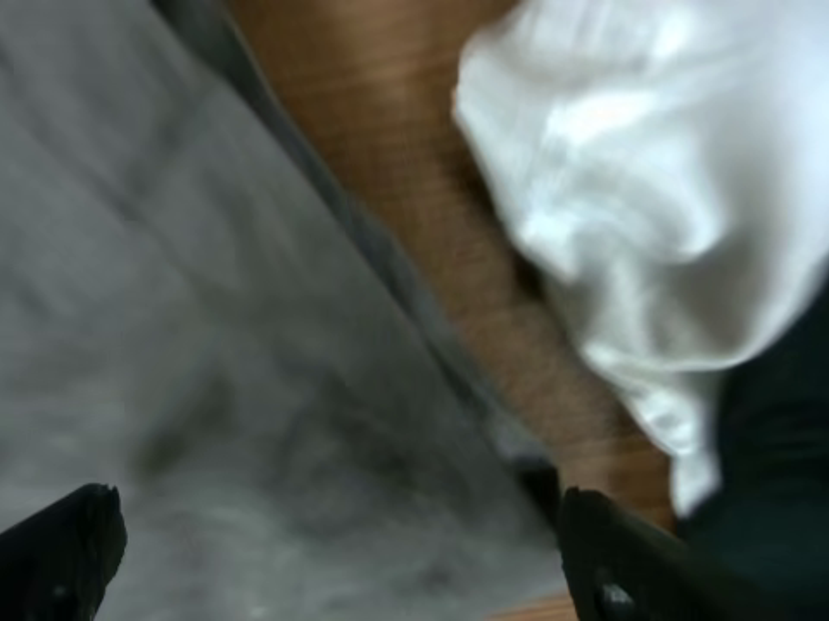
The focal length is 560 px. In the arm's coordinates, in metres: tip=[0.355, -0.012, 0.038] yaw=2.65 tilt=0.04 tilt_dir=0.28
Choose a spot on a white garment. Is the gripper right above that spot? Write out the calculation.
White garment: at (677, 123)
Where the gripper would land: (346, 370)
Gap right in the image ≈ 0.046 m
Gap up in the image ≈ 0.062 m
Image right, in the arm's axes = (cos(yaw), sin(yaw)) = (cos(2.65), sin(2.65)) = (-0.882, 0.472)
Image up, in the arm's axes = (-sin(yaw), cos(yaw)) = (-0.472, -0.882)
Move = gap right × image right + gap up × image up = 0.046 × (-0.882, 0.472) + 0.062 × (-0.472, -0.882) = (-0.070, -0.033) m
New position = tip + move = (0.355, -0.012) + (-0.070, -0.033) = (0.285, -0.045) m
Distance to move = √((-0.070)² + (-0.033)²) = 0.077 m
Lined up (within 0.02 m)? 0.077 ≥ 0.02, so no
